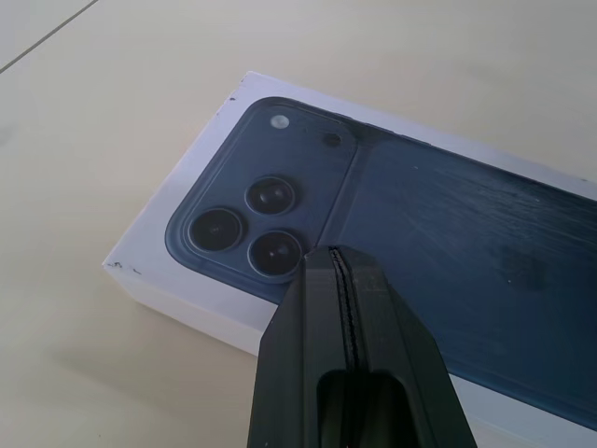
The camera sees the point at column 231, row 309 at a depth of ten centimetres.
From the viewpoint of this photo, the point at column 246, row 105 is thirteen centimetres away.
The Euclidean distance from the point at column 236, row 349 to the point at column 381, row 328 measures seven centimetres.
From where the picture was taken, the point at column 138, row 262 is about ten centimetres away.
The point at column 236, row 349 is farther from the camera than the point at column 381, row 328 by five centimetres.
